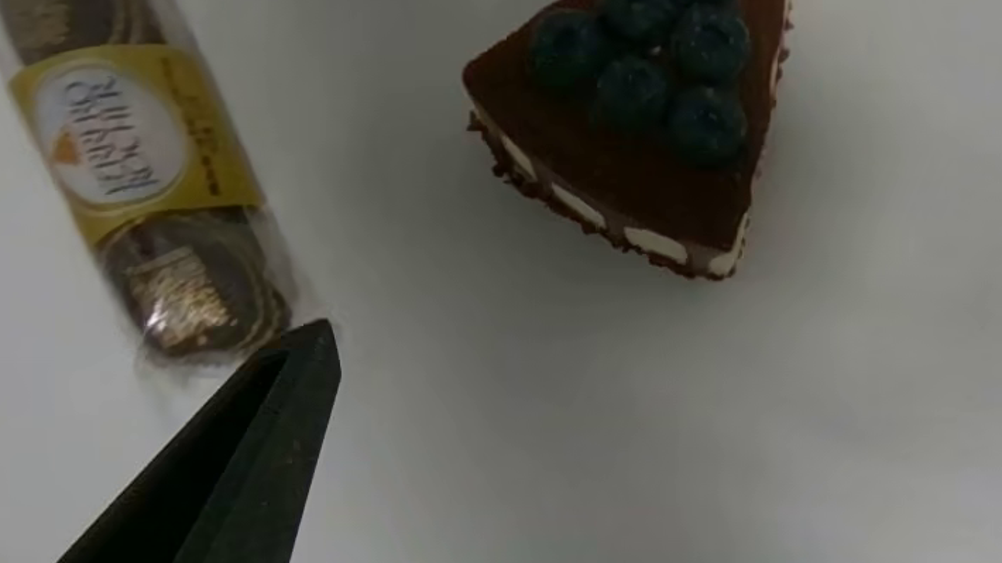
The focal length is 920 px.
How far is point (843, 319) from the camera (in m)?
0.235
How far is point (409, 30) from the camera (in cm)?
24.2
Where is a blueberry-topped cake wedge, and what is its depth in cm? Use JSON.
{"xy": [625, 88], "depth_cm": 18.5}
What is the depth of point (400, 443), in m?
0.247
